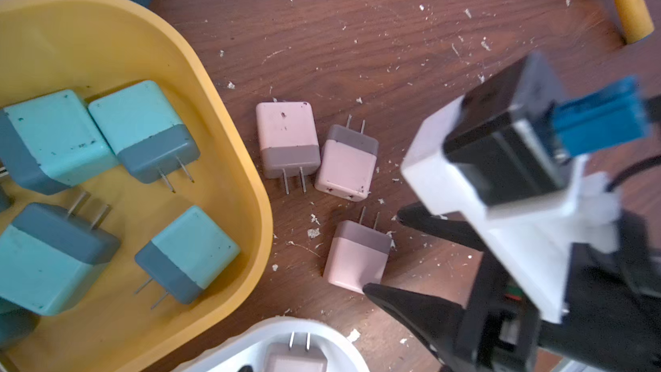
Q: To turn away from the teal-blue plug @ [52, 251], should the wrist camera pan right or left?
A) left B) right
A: B) right
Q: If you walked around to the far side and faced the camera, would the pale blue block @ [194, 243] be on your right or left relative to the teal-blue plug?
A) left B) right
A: A) left
